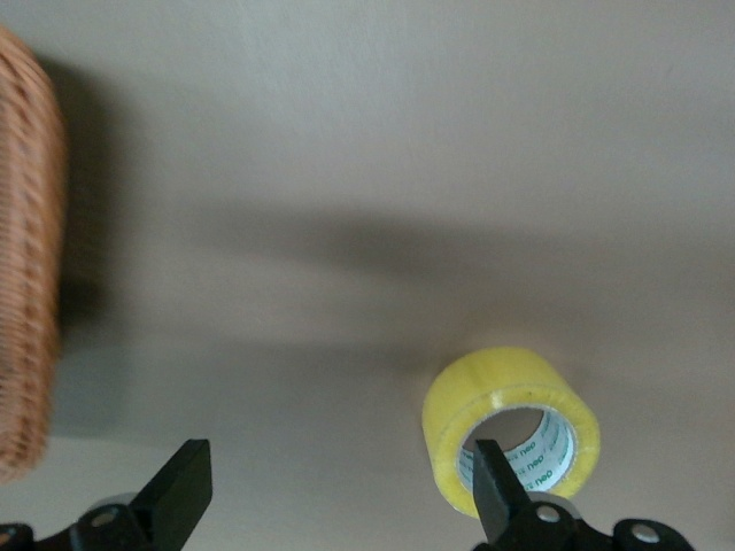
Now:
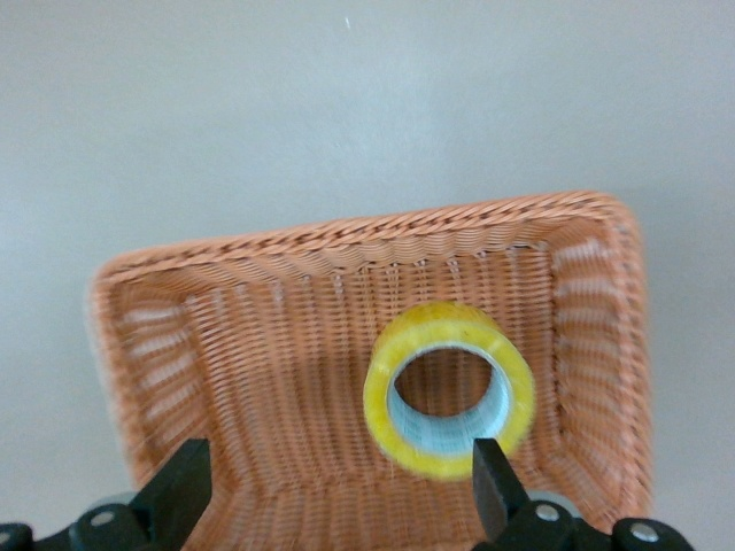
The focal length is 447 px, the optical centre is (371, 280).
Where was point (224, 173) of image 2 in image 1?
out of view
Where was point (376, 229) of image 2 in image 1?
out of view
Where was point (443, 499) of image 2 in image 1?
out of view
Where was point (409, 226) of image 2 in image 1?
out of view
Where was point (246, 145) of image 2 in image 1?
out of view
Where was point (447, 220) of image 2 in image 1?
out of view
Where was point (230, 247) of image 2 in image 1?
out of view
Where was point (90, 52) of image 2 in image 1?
out of view
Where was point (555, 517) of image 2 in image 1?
on the gripper
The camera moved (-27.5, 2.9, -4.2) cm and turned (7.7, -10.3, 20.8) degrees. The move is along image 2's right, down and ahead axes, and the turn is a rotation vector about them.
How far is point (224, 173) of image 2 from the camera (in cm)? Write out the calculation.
In image 1: out of view, so can't triangulate
Depth ≈ 32.7 cm
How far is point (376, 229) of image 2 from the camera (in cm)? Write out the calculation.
In image 1: out of view, so can't triangulate
Depth ≈ 26.9 cm
